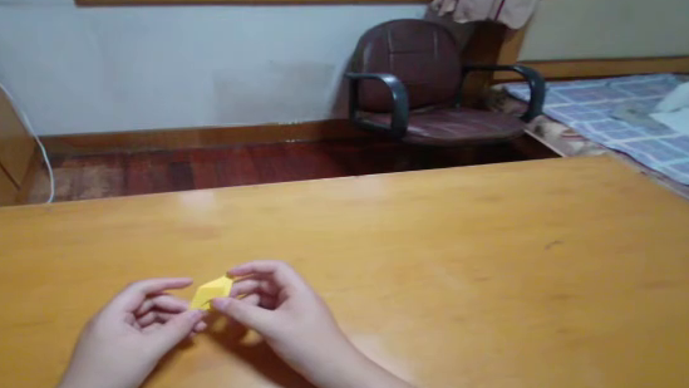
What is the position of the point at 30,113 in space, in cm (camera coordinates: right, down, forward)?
(-126.1, -44.3, 143.1)

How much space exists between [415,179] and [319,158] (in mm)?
1428

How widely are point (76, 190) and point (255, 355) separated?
152.0 centimetres

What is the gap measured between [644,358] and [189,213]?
51.3cm

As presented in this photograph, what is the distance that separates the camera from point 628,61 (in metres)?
2.048

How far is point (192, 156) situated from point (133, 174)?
0.275 meters

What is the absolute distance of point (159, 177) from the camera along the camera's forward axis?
1.560 meters

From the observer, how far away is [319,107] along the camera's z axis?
1.870 meters

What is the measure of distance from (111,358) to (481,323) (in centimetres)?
34.8

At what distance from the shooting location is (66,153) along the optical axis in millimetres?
1600

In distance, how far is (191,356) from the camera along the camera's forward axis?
12.54 inches

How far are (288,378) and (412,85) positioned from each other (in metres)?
1.610

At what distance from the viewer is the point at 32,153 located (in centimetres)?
141.8

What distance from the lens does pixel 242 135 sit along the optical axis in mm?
1880

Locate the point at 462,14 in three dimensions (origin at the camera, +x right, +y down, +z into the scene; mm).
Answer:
(400, -848, 1646)

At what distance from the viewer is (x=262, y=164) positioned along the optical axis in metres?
1.762

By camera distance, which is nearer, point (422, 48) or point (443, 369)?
point (443, 369)

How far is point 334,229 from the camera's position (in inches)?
19.25

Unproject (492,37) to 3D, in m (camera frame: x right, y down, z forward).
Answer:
(0.536, -0.779, 1.756)
